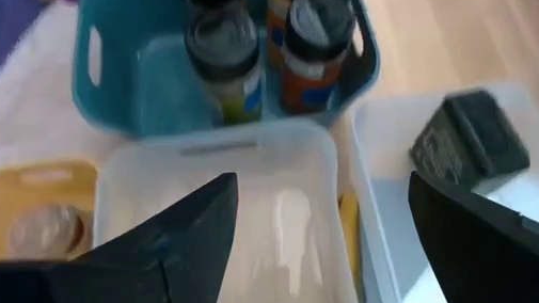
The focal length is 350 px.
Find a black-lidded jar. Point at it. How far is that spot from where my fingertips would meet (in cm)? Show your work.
Where the fingertips would meet: at (324, 189), depth ≈ 10.9 cm
Black-lidded jar: at (221, 37), depth ≈ 20.7 cm
Forward = object depth - fingertip depth = 20.7 - 10.9 = 9.8 cm
Right of the fingertips ≈ -5.2 cm
Down from the fingertips ≈ -7.3 cm
Distance = √(forward² + right² + down²) = √(9.8² + (-5.2)² + (-7.3)²) = 13.3 cm
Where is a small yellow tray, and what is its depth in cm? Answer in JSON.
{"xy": [5, 191], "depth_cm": 23.3}
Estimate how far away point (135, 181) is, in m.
0.245
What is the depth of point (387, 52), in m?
0.338
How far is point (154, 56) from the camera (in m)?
0.320
